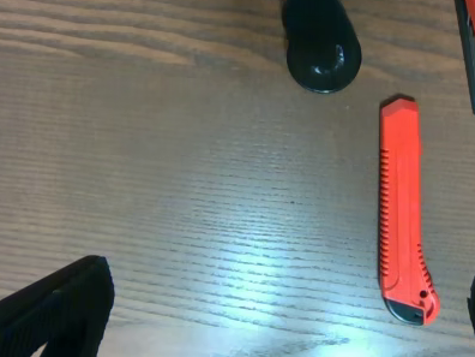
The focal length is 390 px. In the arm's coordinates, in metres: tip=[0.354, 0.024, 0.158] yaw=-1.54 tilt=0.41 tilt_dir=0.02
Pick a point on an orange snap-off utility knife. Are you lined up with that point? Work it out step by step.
Orange snap-off utility knife: at (410, 296)
Spot straight below the gripper: (287, 178)
Error right in the picture: about 0.082 m
Error up in the picture: about -0.075 m
Picture right, in the arm's axes = (cos(yaw), sin(yaw)) = (cos(-1.54), sin(-1.54)) = (0.031, -1.000)
Picture up, in the arm's axes = (-sin(yaw), cos(yaw)) = (1.000, 0.031)
Move = error right * picture right + error up * picture up = 0.082 * (0.031, -1.000) + (-0.075) * (1.000, 0.031) = (-0.072, -0.084) m
New position = tip + move = (0.354, 0.024) + (-0.072, -0.084) = (0.282, -0.060) m
Length of the move = sqrt((-0.072)^2 + (-0.084)^2) = 0.111 m
Lined up (within 0.02 m)? 0.111 >= 0.02, so no
